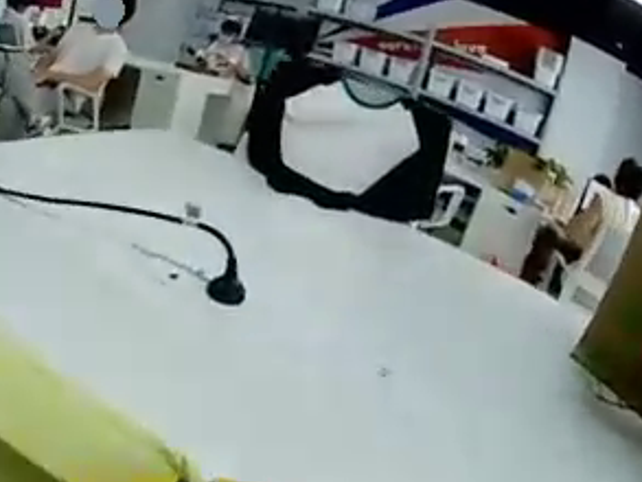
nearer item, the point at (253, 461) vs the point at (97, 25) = The point at (253, 461).
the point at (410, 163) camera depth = 100.1 cm.
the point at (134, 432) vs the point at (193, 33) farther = The point at (193, 33).
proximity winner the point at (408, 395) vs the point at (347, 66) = The point at (408, 395).
